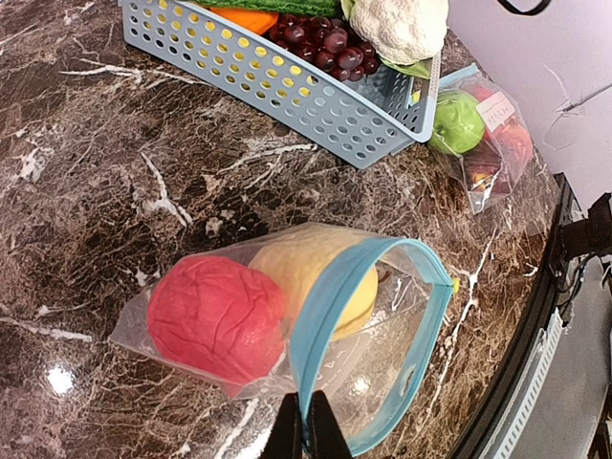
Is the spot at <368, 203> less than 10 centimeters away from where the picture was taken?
no
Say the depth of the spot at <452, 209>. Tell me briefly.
About 35.6 centimeters.
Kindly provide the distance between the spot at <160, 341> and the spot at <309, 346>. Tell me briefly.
~9.1 centimeters
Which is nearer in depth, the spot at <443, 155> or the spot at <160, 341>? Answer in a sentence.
That's the spot at <160, 341>.
